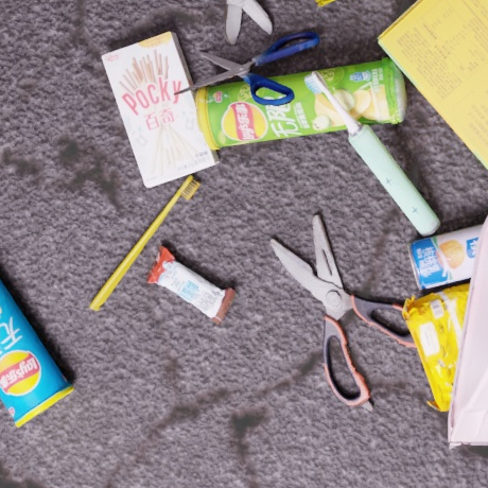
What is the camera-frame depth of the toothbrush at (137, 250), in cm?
109.7
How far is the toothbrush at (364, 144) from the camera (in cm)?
101.9
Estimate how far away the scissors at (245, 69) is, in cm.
104.0
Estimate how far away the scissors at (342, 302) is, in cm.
107.8
